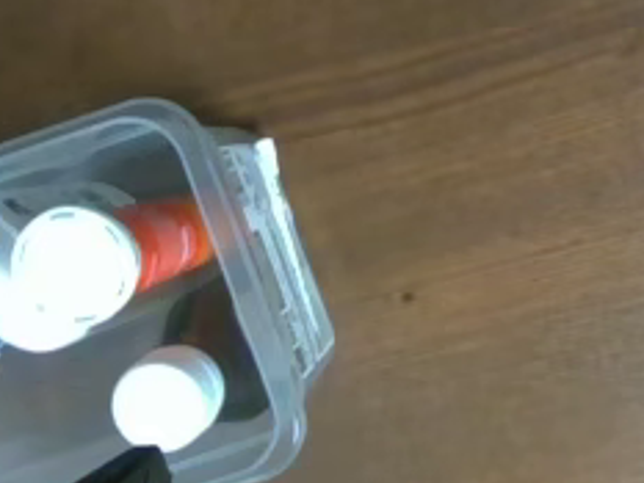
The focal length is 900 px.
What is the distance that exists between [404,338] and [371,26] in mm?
136

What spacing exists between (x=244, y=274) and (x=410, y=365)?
0.102 meters

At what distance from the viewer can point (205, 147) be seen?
318 millimetres

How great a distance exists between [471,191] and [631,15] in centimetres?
10.1

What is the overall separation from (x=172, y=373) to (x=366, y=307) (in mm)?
116

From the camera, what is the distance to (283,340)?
0.342 m

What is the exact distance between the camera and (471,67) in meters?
0.373

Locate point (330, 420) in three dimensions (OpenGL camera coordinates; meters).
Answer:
(0.006, -0.079, -0.414)

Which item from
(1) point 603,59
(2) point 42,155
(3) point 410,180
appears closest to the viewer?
(2) point 42,155

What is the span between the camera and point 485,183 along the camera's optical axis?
1.244ft

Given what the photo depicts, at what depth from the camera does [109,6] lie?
41.2 centimetres

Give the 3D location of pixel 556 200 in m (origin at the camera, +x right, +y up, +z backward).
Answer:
(0.100, 0.017, -0.372)

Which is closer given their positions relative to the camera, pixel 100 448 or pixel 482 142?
pixel 482 142

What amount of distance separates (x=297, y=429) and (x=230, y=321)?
8.9cm

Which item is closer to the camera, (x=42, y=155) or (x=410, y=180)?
(x=42, y=155)

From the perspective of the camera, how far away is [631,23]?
35.3cm

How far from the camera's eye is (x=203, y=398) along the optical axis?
30.8cm

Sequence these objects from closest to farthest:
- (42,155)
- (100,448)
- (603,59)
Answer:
1. (42,155)
2. (603,59)
3. (100,448)

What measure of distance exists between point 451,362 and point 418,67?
12.9 centimetres

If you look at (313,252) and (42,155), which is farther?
(313,252)

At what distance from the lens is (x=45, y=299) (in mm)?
277

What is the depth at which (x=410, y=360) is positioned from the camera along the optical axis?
400mm

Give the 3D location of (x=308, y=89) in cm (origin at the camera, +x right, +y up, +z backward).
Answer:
(-0.4, 6.6, -39.3)
